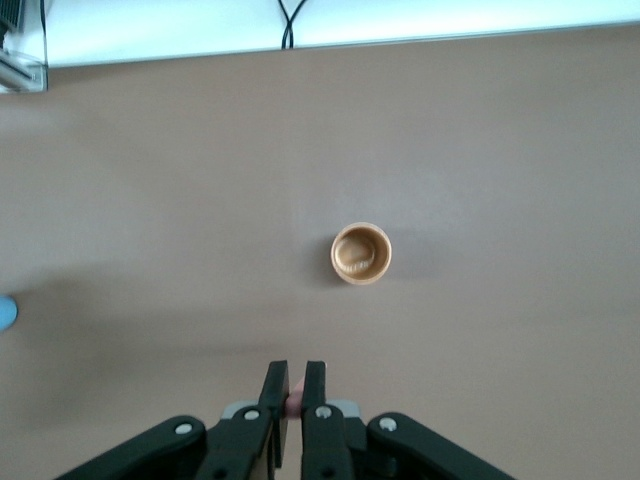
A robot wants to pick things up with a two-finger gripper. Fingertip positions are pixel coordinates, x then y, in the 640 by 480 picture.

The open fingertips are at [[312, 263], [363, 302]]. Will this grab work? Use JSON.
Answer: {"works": false, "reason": "slips"}

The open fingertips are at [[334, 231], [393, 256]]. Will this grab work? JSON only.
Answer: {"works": true}

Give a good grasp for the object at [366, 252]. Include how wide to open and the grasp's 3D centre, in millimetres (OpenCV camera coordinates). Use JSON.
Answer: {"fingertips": [[336, 229], [392, 259]], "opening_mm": 90, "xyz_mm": [59, 5, 546]}

